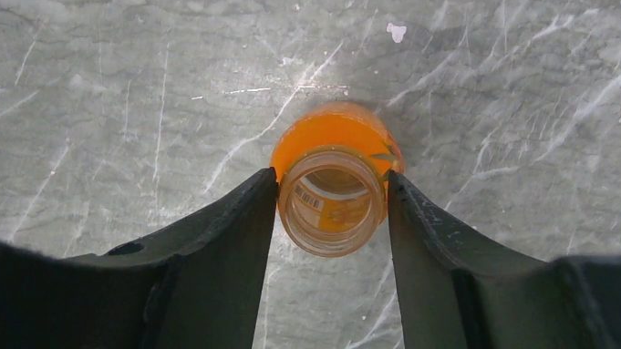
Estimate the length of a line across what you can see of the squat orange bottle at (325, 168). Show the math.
Actual span ≈ 5.1 cm
Edges: (287, 130), (379, 223)
Span in the image = √((379 − 287)² + (223 − 130)²) = 131 px
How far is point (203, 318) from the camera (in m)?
0.08
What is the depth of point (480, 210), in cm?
25.7
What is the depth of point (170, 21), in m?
0.24
